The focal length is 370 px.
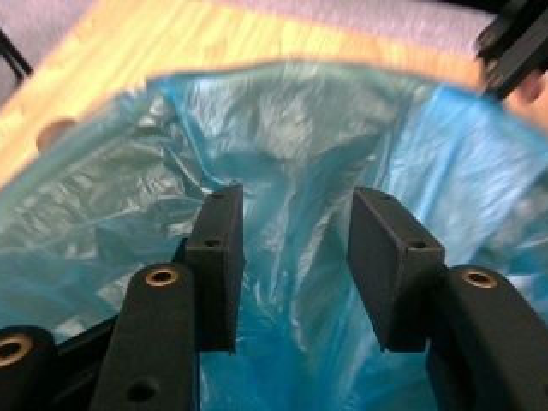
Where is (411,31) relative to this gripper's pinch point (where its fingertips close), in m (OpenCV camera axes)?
(0.466, -0.604, 1.168)

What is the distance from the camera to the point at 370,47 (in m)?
0.414

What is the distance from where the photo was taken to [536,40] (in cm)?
17.9

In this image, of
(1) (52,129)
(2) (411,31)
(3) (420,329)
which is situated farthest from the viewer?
(2) (411,31)

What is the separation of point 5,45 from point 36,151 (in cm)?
70.8

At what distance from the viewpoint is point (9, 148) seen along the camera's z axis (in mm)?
367

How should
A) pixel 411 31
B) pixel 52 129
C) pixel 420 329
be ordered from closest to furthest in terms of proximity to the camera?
pixel 420 329 → pixel 52 129 → pixel 411 31

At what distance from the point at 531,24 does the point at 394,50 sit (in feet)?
0.781

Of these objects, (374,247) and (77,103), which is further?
(77,103)

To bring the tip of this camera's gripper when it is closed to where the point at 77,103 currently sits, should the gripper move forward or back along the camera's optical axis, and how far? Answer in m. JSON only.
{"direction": "forward", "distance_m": 0.277}

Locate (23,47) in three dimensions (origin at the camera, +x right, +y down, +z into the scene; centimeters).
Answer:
(-91.0, -57.5, 131.3)

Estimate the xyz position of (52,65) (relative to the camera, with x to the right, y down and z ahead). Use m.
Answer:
(-0.256, -0.161, 0.419)

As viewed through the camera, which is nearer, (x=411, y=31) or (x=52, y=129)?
(x=52, y=129)

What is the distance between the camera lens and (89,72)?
1.351ft

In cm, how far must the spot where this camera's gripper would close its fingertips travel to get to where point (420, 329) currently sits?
5.5

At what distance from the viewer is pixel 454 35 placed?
4.173ft

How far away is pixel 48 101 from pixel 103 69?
2.72 inches

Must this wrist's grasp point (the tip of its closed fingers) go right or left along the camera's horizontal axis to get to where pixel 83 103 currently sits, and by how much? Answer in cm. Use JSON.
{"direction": "left", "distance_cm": 21.1}

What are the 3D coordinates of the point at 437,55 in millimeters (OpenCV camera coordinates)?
(177, -163, 406)

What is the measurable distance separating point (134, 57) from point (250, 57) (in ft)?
0.440

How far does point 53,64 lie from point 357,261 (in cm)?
47.0

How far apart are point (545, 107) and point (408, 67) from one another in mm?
138

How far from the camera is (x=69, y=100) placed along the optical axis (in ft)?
1.293

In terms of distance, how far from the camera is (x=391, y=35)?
4.185 ft

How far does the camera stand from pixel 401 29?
50.63 inches

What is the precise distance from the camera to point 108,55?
0.423 metres

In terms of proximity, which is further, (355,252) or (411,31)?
(411,31)
